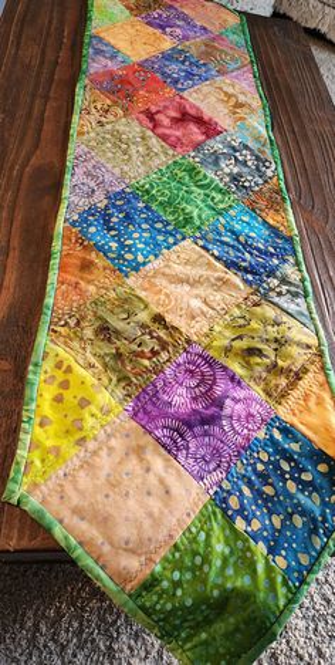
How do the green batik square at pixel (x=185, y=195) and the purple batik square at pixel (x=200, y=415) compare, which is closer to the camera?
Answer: the purple batik square
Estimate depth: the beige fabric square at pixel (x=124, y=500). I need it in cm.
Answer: 75.7 centimetres
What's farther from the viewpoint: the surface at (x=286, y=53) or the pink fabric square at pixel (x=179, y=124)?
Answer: the surface at (x=286, y=53)
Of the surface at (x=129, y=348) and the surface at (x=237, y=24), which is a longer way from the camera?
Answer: the surface at (x=237, y=24)
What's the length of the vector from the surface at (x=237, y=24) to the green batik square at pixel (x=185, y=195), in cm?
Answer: 47.4 centimetres
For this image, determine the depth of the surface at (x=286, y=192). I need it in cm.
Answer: 104.9 centimetres
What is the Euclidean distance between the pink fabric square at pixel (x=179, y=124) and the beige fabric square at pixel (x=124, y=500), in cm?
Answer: 59.2 centimetres
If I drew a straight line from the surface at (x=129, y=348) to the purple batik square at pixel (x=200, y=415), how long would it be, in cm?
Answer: 11.3 centimetres
